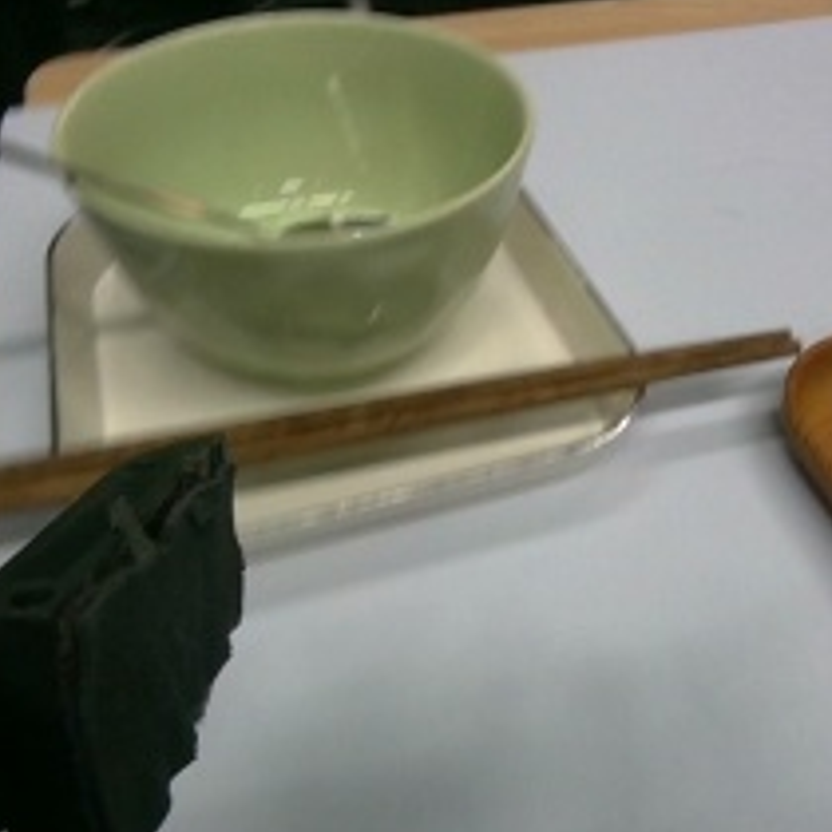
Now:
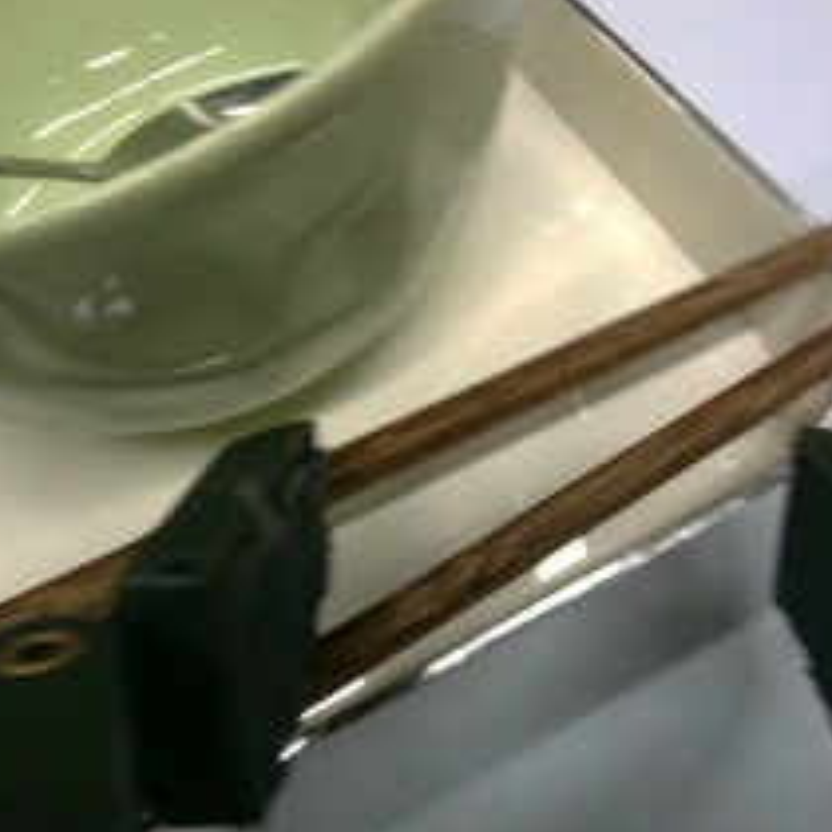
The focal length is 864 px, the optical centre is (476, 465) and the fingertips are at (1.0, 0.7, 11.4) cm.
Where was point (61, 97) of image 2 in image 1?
[261, 195]
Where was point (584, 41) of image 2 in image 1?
[539, 241]
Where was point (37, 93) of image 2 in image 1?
[248, 189]
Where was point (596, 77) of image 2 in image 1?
[544, 259]
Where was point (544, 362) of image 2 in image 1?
[489, 381]
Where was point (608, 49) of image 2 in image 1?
[550, 248]
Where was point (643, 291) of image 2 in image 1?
[546, 370]
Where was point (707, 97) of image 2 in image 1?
[602, 280]
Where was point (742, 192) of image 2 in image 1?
[603, 332]
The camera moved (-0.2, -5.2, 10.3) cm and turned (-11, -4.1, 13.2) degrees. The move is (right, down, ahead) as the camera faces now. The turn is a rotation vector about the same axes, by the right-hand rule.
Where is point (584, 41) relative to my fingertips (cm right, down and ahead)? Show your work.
Match in image 1: (539, 241)
Lens distortion: too large to triangulate
Depth by eye ~ 14.7 cm
Right of the camera = (x - centre x) * depth / focal length = (584 - 476) * 14.7 / 864 = 1.8 cm
Down from the camera = (y - centre y) * depth / focal length = (41 - 465) * 14.7 / 864 = -7.2 cm
Offset = (right, down, depth) - fingertips = (1.8, -7.2, 14.7) - (1.0, 0.7, 11.4) = (0.8, -7.9, 3.3) cm
Between the fingers? no
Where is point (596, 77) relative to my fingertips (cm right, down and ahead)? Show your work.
Match in image 1: (544, 259)
Lens distortion: small
Corrected for the turn = (544, 259) rotated by (11, 4.1, -13.2) degrees = (540, 54)
Parallax in x = 540 - 596 = -56 px
Pixels from centre = 540 - 476 = 64 px
Depth = (focal length * move right - pixels from centre * move ahead) / parallax = (864 * (-0.2) - 64 * 10.3) / (-56) = (-172.8 - 659.2) / (-56) = -832 / (-56) = 14.9 cm
Right of the camera = (x - centre x) * depth / focal length = (596 - 476) * 14.9 / 864 = 2.1 cm
Down from the camera = (y - centre y) * depth / focal length = (77 - 465) * 14.9 / 864 = -6.7 cm
Offset = (right, down, depth) - fingertips = (2.1, -6.7, 14.9) - (1.0, 0.7, 11.4) = (1.1, -7.4, 3.5) cm
Between the fingers? no
